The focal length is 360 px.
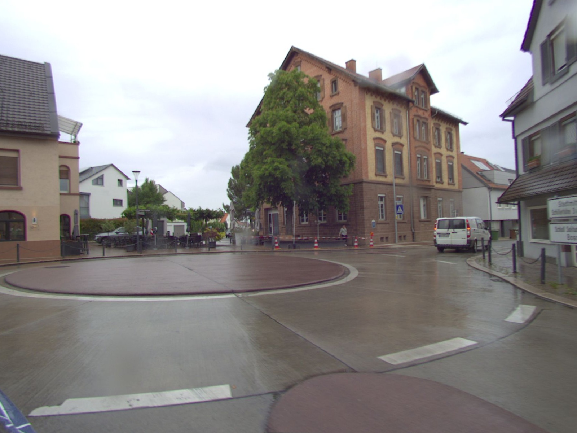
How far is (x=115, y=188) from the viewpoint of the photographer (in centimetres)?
4593

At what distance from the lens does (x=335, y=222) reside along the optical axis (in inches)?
1172

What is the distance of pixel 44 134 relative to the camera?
1911 cm

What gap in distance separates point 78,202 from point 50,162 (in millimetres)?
5028

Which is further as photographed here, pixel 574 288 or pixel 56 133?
pixel 56 133

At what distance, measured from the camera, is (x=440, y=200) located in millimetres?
36821

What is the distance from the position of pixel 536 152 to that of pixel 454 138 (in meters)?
29.0

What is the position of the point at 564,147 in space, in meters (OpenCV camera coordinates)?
(8.16, -1.99, 10.84)

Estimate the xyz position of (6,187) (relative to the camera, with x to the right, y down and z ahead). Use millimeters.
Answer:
(-14642, -1464, 18332)

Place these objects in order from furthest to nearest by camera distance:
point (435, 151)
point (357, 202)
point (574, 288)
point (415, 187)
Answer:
1. point (435, 151)
2. point (415, 187)
3. point (357, 202)
4. point (574, 288)

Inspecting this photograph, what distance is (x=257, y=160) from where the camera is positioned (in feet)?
85.6

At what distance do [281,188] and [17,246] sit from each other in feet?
47.7

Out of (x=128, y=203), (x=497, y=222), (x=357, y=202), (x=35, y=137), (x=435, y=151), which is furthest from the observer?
(x=128, y=203)

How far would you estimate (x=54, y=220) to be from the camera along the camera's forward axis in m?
19.6

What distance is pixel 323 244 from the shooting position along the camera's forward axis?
2476 cm

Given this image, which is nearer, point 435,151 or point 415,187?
point 415,187

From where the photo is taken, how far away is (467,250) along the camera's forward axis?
17839 mm

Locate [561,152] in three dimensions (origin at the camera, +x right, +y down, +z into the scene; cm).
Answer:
(811, -186, 1087)

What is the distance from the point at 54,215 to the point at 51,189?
1395 millimetres

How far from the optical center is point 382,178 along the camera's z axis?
29688mm

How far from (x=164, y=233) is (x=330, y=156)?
31907 millimetres

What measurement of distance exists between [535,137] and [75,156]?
25810 millimetres

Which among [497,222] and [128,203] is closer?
[497,222]
